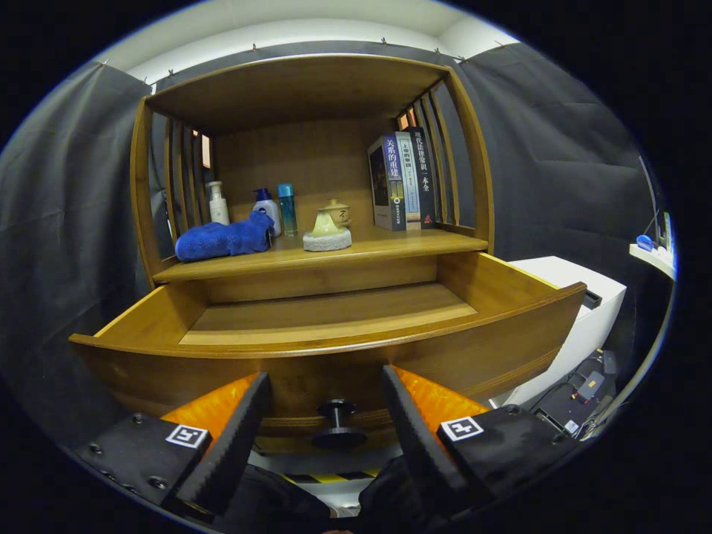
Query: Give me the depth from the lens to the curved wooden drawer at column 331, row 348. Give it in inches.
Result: approx. 5.3 inches
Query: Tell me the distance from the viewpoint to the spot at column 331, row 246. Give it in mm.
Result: approx. 353 millimeters
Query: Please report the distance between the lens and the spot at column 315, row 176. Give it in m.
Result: approx. 0.621 meters
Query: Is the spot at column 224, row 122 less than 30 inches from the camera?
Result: yes
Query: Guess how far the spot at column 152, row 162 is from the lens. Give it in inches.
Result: approx. 29.5 inches
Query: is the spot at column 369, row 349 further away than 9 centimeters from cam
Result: yes
